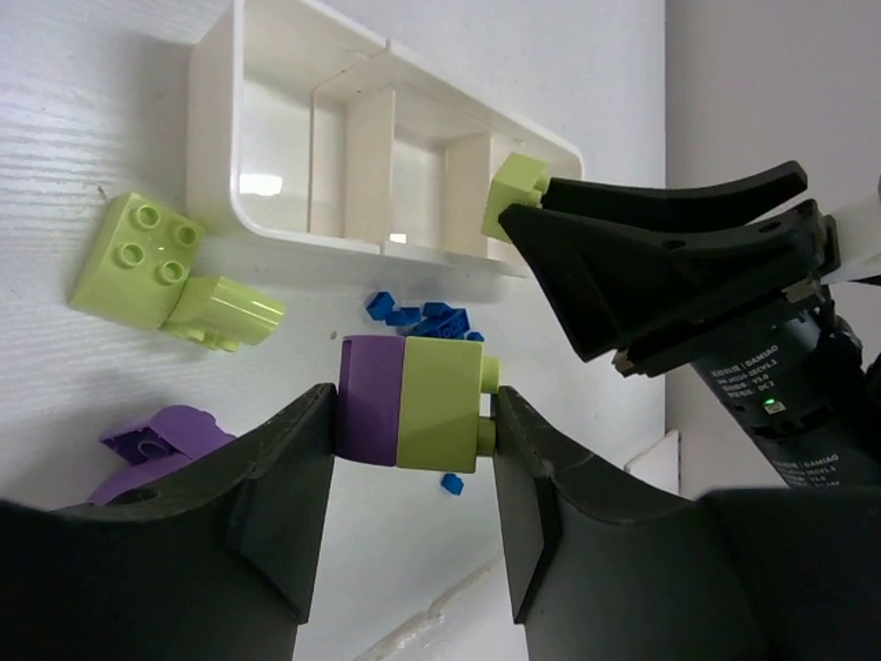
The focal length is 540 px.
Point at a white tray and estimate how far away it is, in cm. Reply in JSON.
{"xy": [328, 141], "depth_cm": 29.2}
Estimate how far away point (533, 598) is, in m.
0.091
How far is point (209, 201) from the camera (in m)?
0.212
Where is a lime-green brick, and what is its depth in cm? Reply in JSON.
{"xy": [135, 271], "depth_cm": 20.7}
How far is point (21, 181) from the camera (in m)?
0.195
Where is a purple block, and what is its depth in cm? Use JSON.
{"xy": [372, 365], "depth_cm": 13.5}
